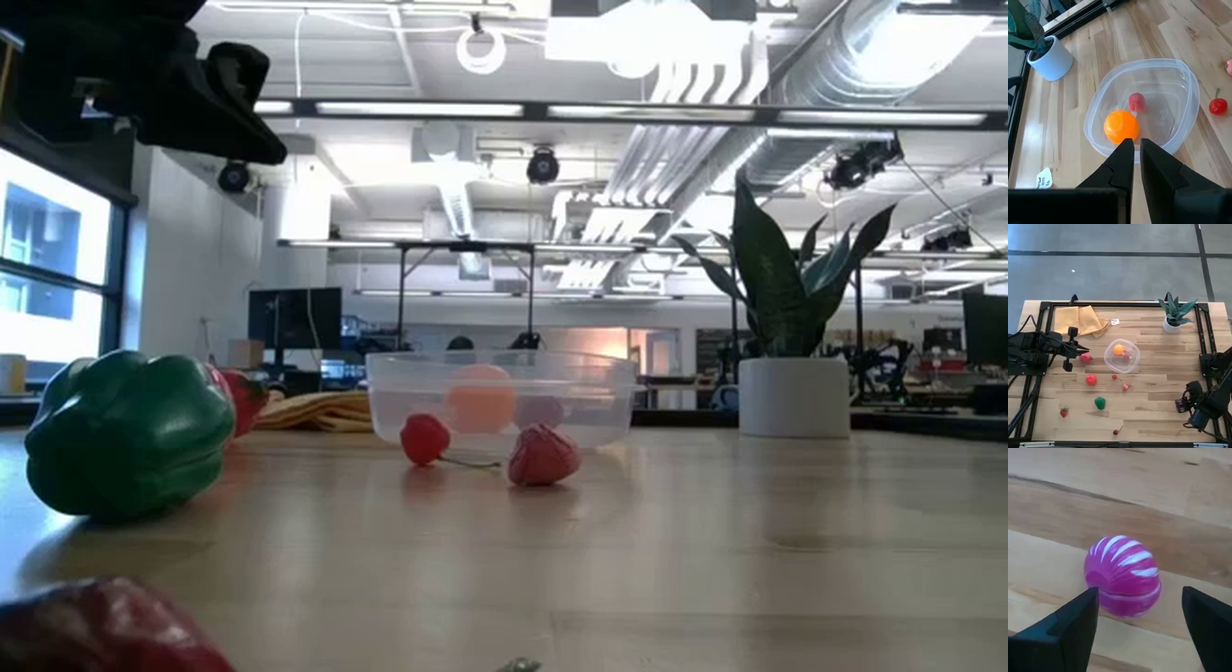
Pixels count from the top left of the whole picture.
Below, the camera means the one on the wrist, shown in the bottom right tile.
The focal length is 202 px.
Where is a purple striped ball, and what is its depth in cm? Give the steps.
Position in the image: (1123, 575)
Opposite edges: (1117, 536), (1127, 616)
Apparent span = √((1127 − 1117)² + (616 − 536)²) = 81 px
Real span ≈ 5.0 cm
Depth = focal length × real span ÷ apparent span = 202 × 5.0 ÷ 81 = 12.5 cm
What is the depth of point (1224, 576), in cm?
15.7
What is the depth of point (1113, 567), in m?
0.116
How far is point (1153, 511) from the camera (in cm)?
15.2
